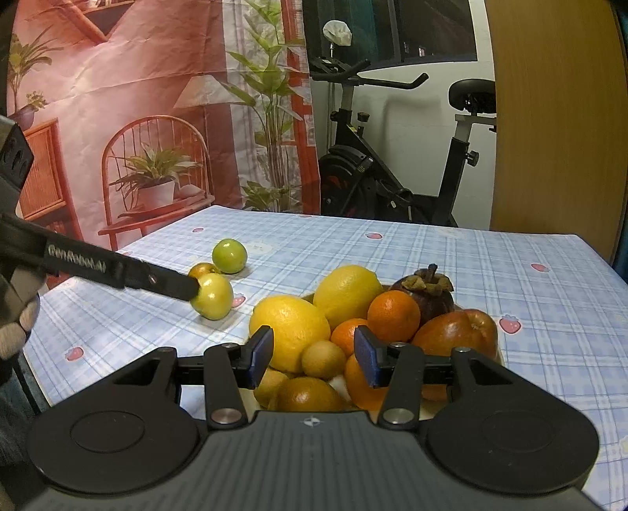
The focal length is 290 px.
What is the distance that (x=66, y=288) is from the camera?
374 millimetres

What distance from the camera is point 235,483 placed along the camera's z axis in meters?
0.038

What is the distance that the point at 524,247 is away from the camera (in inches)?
14.78

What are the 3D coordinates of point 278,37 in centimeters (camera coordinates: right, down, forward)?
(-13.8, -92.6, 94.9)

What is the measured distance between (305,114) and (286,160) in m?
0.223

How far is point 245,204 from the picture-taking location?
1.145m

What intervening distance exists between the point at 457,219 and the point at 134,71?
4.628ft

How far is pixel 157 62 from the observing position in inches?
28.87

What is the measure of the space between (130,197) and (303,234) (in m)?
0.733

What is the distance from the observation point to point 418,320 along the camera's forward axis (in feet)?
0.598

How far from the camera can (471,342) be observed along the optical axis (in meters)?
0.148

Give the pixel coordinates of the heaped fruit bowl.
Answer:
(499, 356)

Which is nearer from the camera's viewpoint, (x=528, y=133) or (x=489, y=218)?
(x=528, y=133)

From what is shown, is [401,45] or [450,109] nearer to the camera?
[450,109]

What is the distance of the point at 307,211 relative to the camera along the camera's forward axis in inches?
51.76

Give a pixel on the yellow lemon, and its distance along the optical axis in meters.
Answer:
[289, 328], 0.191 meters

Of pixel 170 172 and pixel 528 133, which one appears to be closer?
pixel 528 133

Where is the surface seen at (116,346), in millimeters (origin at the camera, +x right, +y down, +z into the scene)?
(-206, 89, 252)

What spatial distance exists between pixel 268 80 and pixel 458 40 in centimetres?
87.8
